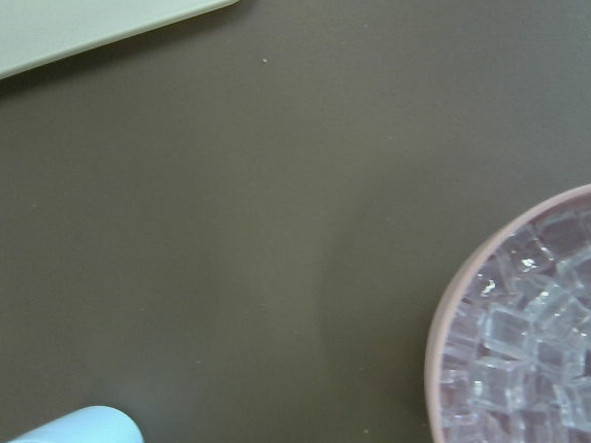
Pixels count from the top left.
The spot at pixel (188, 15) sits 31.2 centimeters from the camera.
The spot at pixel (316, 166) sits 31.0 centimeters from the camera.
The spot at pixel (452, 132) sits 31.2 centimeters from the camera.
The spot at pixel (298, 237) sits 30.8 centimeters from the camera.
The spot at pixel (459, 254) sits 30.8 centimeters from the camera.
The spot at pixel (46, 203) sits 30.8 centimeters from the camera.
